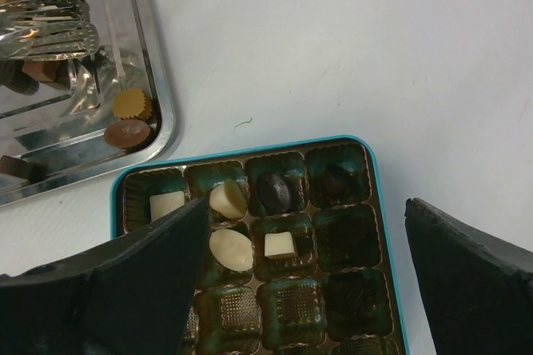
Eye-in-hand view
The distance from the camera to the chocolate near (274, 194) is 26 centimetres.
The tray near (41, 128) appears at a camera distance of 31 centimetres.
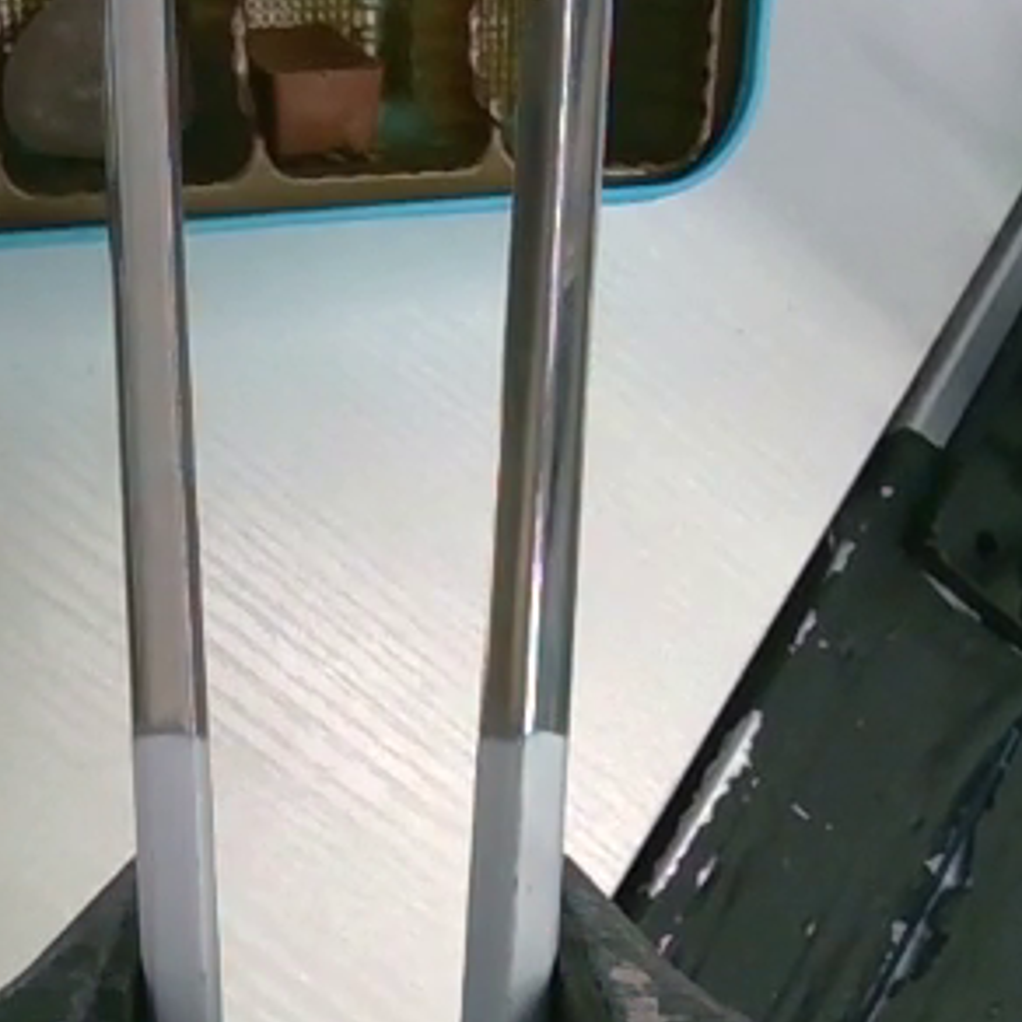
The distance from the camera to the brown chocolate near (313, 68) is 27 centimetres.
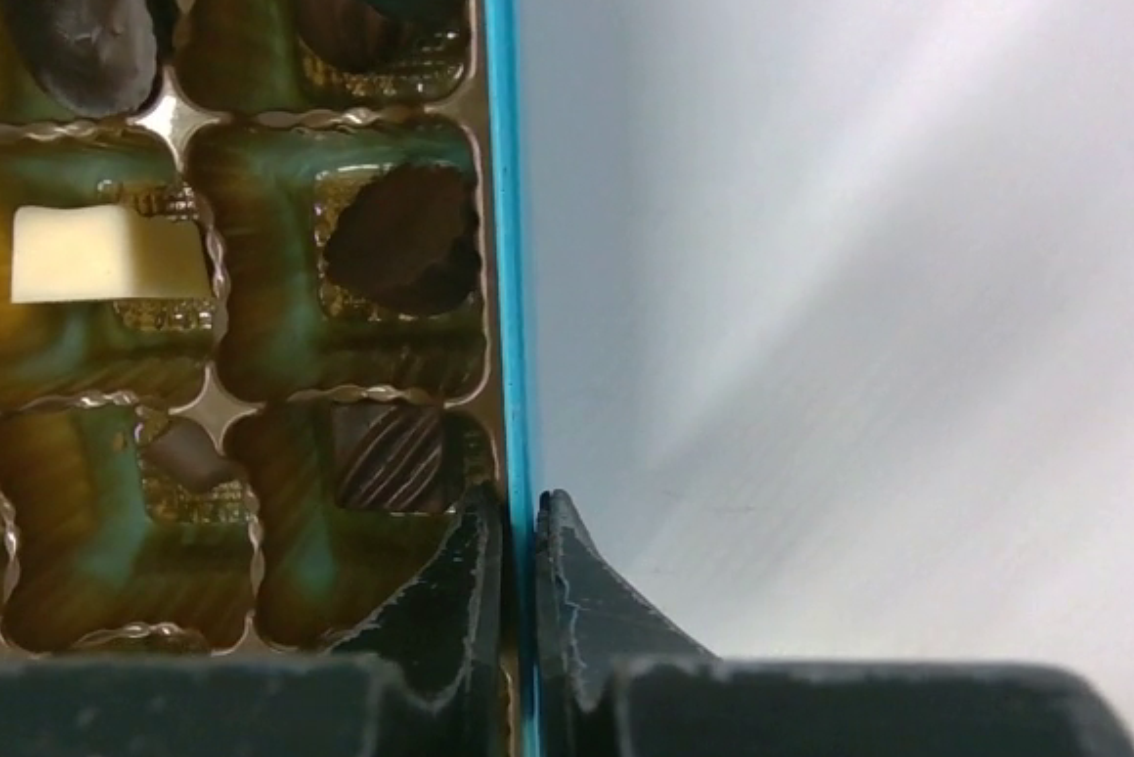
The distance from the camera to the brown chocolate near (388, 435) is 16 centimetres.
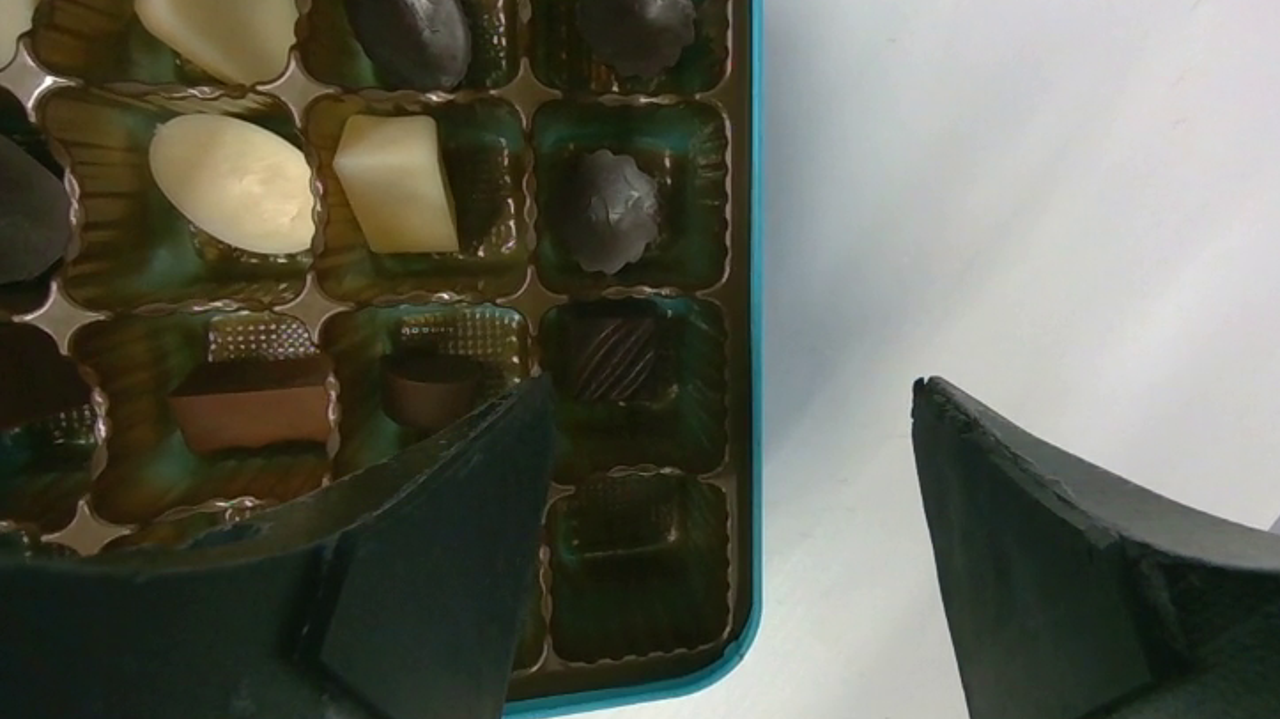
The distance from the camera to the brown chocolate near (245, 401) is 17 centimetres.
